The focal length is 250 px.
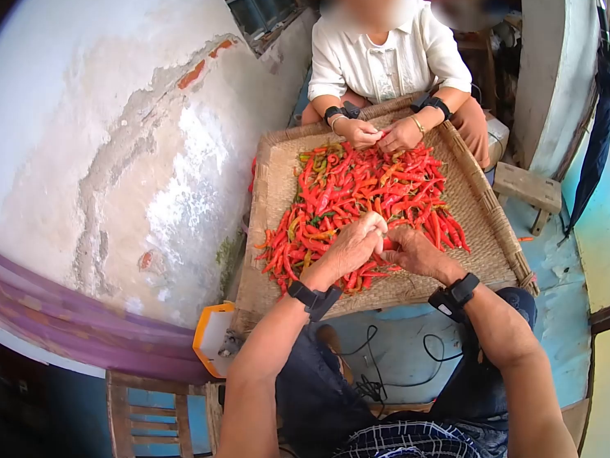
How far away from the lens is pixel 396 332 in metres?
0.74

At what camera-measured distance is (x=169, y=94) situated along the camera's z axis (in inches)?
25.98

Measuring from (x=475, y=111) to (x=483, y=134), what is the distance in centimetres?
7.8

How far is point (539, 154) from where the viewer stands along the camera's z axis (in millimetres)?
621

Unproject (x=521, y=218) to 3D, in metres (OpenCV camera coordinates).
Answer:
(0.853, -0.046, 0.727)

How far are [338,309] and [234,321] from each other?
23.6 centimetres

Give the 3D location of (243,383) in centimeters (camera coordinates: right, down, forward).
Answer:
(-8.5, 19.9, 27.6)

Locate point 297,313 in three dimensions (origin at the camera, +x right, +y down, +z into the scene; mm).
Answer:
(-11, 117, 337)

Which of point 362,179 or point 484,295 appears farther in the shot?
point 362,179

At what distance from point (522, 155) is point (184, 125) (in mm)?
1344

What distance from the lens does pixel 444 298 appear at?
0.35m

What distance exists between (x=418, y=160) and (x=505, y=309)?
0.46 m

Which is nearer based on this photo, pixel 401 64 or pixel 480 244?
pixel 480 244

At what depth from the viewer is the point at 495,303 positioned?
269mm

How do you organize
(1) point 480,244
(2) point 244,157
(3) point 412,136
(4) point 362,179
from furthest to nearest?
(2) point 244,157 > (4) point 362,179 > (3) point 412,136 > (1) point 480,244

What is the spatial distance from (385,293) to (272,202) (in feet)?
1.33

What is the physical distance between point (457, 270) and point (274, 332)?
0.28 m

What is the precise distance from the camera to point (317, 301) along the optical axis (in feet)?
1.16

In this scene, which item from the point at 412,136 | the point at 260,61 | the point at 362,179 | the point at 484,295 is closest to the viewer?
the point at 484,295

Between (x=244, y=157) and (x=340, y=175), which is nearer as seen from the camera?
(x=340, y=175)

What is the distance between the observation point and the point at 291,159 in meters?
0.83

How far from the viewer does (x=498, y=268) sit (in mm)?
400

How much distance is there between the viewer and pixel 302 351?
1.316 ft
